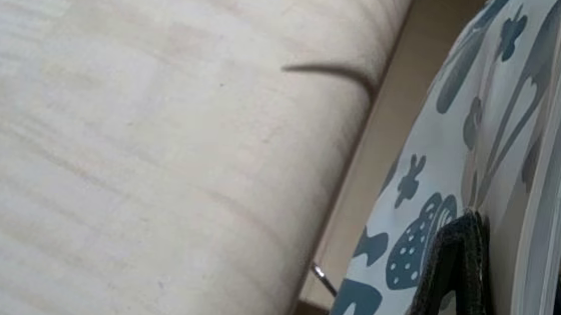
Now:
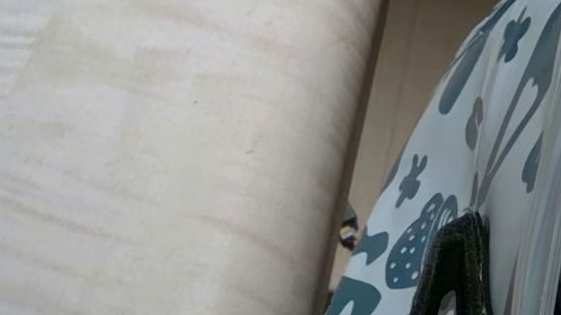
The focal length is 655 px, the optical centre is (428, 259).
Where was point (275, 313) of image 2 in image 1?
[263, 294]
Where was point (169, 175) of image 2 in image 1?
[186, 147]
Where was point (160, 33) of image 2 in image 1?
[197, 13]
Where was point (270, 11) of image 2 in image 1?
[304, 16]
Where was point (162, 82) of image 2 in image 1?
[192, 59]
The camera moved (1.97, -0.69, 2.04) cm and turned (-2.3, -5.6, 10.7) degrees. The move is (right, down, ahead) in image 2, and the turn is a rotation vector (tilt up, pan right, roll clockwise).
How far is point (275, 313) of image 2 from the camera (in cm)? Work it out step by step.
Match in image 1: (263, 294)
Lens distortion: small
Without the rotation = (263, 294) rotated by (2.3, 5.6, -10.7) degrees = (336, 291)
Disparity in x = 336 − 275 = 61 px
Pixels from centre = 336 − 428 = -92 px
Depth = (focal length × move right − pixels from centre × move ahead) / disparity = (655 × 1.97 − (-92) × 2.04) / 61 = (1290.35 − (-187.68)) / 61 = 1478.03 / 61 = 24.2 cm
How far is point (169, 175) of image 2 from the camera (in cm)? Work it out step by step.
Match in image 1: (186, 147)
Lens distortion: small
Without the rotation = (186, 147) rotated by (2.3, 5.6, -10.7) degrees = (237, 164)
Disparity in x = 237 − 169 = 68 px
Pixels from centre = 237 − 428 = -191 px
Depth = (focal length × move right − pixels from centre × move ahead) / disparity = (655 × 1.97 − (-191) × 2.04) / 68 = (1290.35 − (-389.64)) / 68 = 1679.99 / 68 = 24.7 cm
